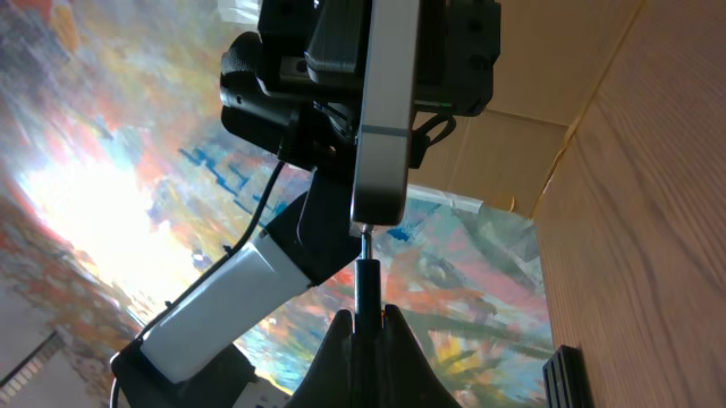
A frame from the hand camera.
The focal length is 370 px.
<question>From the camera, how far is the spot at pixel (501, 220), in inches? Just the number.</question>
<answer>32.4</answer>
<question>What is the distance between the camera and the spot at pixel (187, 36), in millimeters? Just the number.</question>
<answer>751</answer>
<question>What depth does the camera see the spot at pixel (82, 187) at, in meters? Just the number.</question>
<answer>1.178</answer>
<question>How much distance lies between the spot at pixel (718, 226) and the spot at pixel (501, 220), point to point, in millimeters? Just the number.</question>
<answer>531</answer>
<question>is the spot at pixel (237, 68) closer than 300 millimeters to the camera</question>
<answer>Yes.</answer>
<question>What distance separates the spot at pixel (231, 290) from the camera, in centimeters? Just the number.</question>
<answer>27.6</answer>
